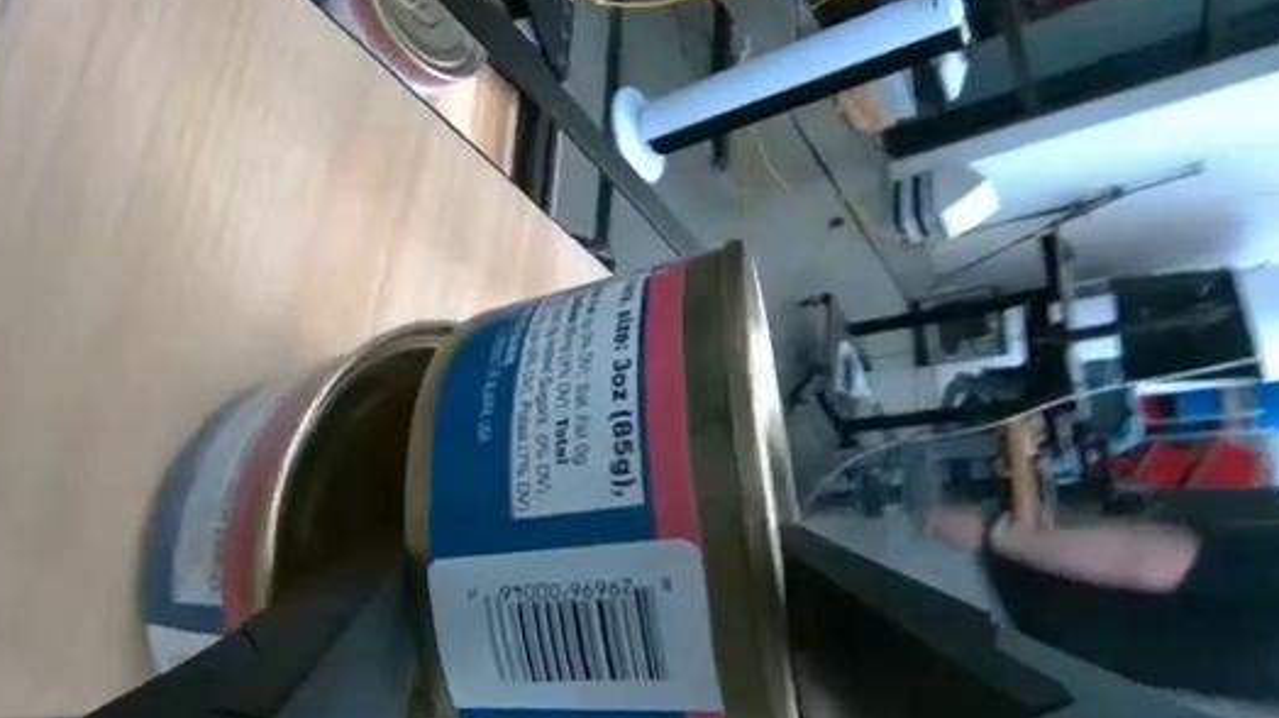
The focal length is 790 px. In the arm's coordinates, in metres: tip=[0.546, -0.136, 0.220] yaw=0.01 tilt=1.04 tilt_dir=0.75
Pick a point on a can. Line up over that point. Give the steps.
Can: at (601, 484)
Spot straight below the gripper: (271, 578)
Gap right in the picture: about -0.021 m, ignoring height (the point only appears right of the landing spot because of the viewpoint)
Gap up in the picture: about 0.006 m
Picture right, in the arm's axes = (cos(yaw), sin(yaw)) = (cos(0.01), sin(0.01)) = (1.000, 0.010)
Picture up, in the arm's axes = (-sin(yaw), cos(yaw)) = (-0.010, 1.000)
Move = gap right * picture right + gap up * picture up = -0.021 * (1.000, 0.010) + 0.006 * (-0.010, 1.000) = (-0.021, 0.006) m
Goal = tip + move = (0.546, -0.136) + (-0.021, 0.006) = (0.525, -0.130) m
Distance to move = sqrt((-0.021)^2 + 0.006^2) = 0.022 m
Lined up already (within 0.02 m)? 0.022 >= 0.02, so no
